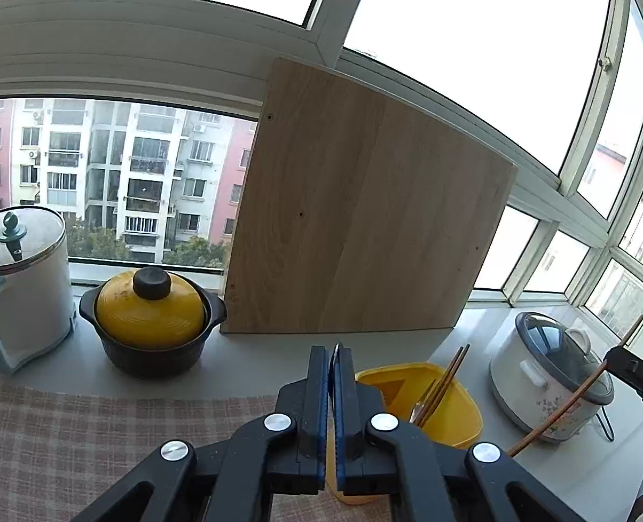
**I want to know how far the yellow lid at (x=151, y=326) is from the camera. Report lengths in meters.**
About 0.337 meters.

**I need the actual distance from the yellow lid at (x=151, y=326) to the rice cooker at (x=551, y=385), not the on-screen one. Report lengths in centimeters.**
About 59.5 centimeters.

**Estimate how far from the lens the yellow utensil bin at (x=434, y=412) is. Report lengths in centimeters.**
About 35.1 centimeters.

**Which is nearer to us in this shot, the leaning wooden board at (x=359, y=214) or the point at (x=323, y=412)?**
The point at (x=323, y=412).

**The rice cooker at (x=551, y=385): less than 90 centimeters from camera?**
Yes.

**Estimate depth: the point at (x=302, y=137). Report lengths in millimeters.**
About 418 millimeters.

